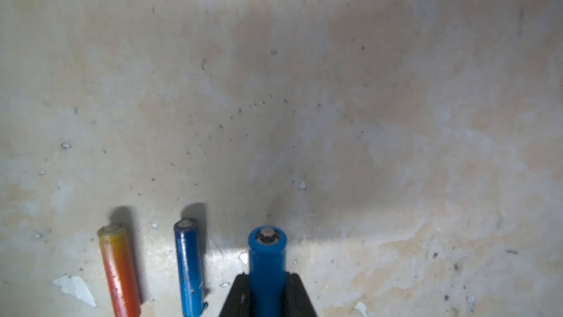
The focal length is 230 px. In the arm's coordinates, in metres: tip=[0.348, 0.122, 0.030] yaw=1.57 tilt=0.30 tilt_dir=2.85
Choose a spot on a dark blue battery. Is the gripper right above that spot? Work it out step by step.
Dark blue battery: at (189, 268)
Where the gripper would land: (257, 288)
Gap right in the picture ≈ -0.029 m
Gap up in the picture ≈ 0.005 m
Picture right, in the arm's axes = (cos(yaw), sin(yaw)) = (cos(1.57), sin(1.57)) = (0.001, 1.000)
Picture up, in the arm's axes = (-sin(yaw), cos(yaw)) = (-1.000, 0.001)
Move = gap right × picture right + gap up × picture up = -0.029 × (0.001, 1.000) + 0.005 × (-1.000, 0.001) = (-0.005, -0.029) m
Target = tip + move = (0.348, 0.122) + (-0.005, -0.029) = (0.343, 0.093) m
Distance to move = √((-0.005)² + (-0.029)²) = 0.029 m
Lined up (within 0.02 m)? 0.029 ≥ 0.02, so no
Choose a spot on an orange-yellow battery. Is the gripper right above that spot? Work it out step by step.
Orange-yellow battery: at (119, 274)
Where the gripper would land: (257, 288)
Gap right in the picture ≈ -0.058 m
Gap up in the picture ≈ 0.004 m
Picture right, in the arm's axes = (cos(yaw), sin(yaw)) = (cos(1.57), sin(1.57)) = (0.001, 1.000)
Picture up, in the arm's axes = (-sin(yaw), cos(yaw)) = (-1.000, 0.001)
Move = gap right × picture right + gap up × picture up = -0.058 × (0.001, 1.000) + 0.004 × (-1.000, 0.001) = (-0.004, -0.058) m
Target = tip + move = (0.348, 0.122) + (-0.004, -0.058) = (0.344, 0.064) m
Distance to move = √((-0.004)² + (-0.058)²) = 0.058 m
Lined up (within 0.02 m)? 0.058 ≥ 0.02, so no
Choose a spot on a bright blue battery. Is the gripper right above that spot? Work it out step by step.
Bright blue battery: at (267, 253)
Where the gripper would land: (257, 288)
Gap right in the picture ≈ 0.001 m
Gap up in the picture ≈ 0.024 m
Picture right, in the arm's axes = (cos(yaw), sin(yaw)) = (cos(1.57), sin(1.57)) = (0.001, 1.000)
Picture up, in the arm's axes = (-sin(yaw), cos(yaw)) = (-1.000, 0.001)
Move = gap right × picture right + gap up × picture up = 0.001 × (0.001, 1.000) + 0.024 × (-1.000, 0.001) = (-0.024, 0.001) m
Target = tip + move = (0.348, 0.122) + (-0.024, 0.001) = (0.324, 0.123) m
Distance to move = √((-0.024)² + 0.001²) = 0.024 m
Lined up (within 0.02 m)? 0.024 ≥ 0.02, so no
